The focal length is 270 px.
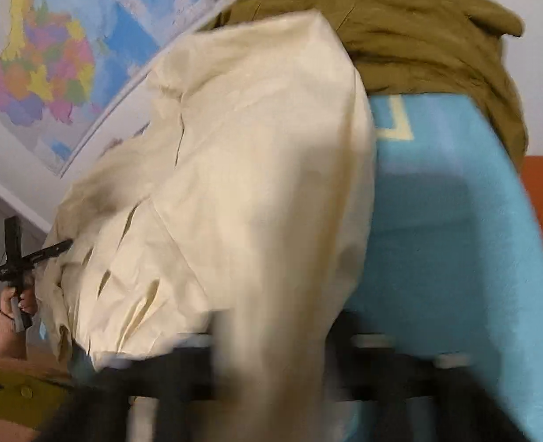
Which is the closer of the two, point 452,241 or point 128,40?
point 452,241

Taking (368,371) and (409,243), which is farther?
(409,243)

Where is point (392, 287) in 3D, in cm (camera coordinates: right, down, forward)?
(6.8, 3.7, 13.8)

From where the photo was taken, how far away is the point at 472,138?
5.87 inches

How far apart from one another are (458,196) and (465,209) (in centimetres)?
1.1

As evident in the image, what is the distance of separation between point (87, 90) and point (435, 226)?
71.3 cm

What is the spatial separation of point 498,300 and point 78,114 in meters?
0.831

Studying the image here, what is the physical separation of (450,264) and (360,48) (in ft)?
0.678

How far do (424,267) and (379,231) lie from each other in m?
0.039

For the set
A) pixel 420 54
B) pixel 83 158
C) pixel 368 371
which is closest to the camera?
pixel 368 371

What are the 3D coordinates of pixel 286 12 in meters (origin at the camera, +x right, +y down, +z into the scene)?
(0.014, -0.223, 0.226)

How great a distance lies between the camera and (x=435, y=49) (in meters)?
0.183

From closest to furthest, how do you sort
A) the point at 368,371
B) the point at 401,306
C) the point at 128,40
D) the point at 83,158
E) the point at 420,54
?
the point at 368,371
the point at 401,306
the point at 420,54
the point at 128,40
the point at 83,158

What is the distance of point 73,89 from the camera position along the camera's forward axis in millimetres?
477

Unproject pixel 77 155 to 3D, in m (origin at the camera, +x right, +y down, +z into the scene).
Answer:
(-0.611, -0.206, 0.671)

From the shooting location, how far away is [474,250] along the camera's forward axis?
0.392ft

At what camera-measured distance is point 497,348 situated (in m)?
0.086

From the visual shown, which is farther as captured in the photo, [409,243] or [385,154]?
[385,154]

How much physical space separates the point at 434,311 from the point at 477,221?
61mm

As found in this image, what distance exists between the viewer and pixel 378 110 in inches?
8.49

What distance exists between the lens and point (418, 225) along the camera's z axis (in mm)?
148

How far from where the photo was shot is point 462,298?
111 mm

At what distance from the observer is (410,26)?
0.607 feet
